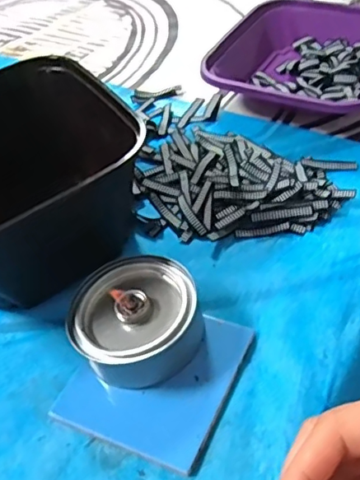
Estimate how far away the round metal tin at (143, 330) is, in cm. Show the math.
Opposite edges: (65, 324), (204, 323)
True size ≈ 9.4 cm
Size in the image = √((204 - 65)² + (324 - 323)²) = 139 px
Focal length ≈ 530 px
Distance from the camera = focal length · true size / size in the image = 530 · 9.4 / 139 = 35.8 cm
